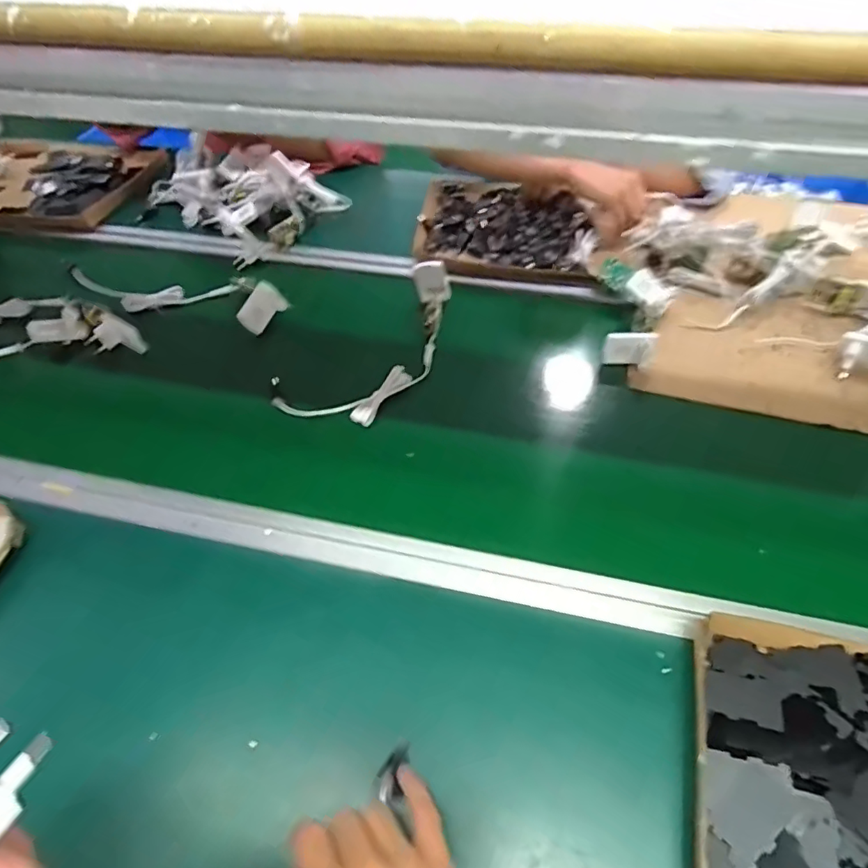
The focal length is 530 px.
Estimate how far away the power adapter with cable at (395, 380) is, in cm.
63.2
